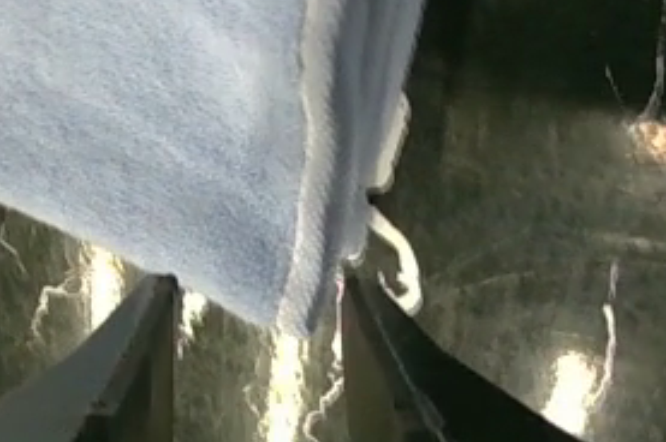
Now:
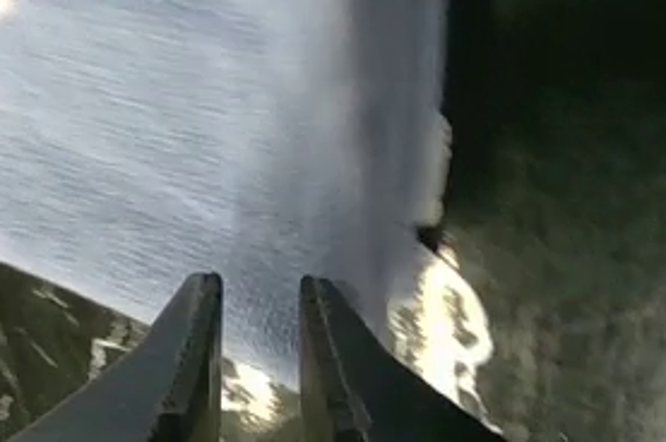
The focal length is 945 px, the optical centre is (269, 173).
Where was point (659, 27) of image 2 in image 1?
[591, 38]
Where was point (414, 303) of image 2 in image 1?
[358, 257]
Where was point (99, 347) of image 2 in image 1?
[48, 294]
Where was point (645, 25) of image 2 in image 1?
[580, 35]
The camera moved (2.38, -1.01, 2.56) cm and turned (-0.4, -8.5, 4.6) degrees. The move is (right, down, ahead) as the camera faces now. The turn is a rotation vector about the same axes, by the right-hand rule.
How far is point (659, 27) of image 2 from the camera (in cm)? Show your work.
Match in image 1: (591, 38)
Lens distortion: small
Corrected for the turn = (591, 38) rotated by (0.4, 8.5, -4.6) degrees = (744, -11)
Disparity in x = 744 - 659 = 85 px
Pixels from centre = 744 - 269 = 475 px
Depth = (focal length * move right - pixels from centre * move ahead) / disparity = (945 * 2.38 - 475 * 2.56) / 85 = (2249.1 - 1216) / 85 = 1033.1 / 85 = 12.2 cm
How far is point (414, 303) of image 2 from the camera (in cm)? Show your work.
Match in image 1: (358, 257)
Lens distortion: small
Corrected for the turn = (358, 257) rotated by (0.4, 8.5, -4.6) degrees = (509, 239)
Disparity in x = 509 - 414 = 95 px
Pixels from centre = 509 - 269 = 240 px
Depth = (focal length * move right - pixels from centre * move ahead) / disparity = (945 * 2.38 - 240 * 2.56) / 95 = (2249.1 - 614.4) / 95 = 1634.7 / 95 = 17.2 cm
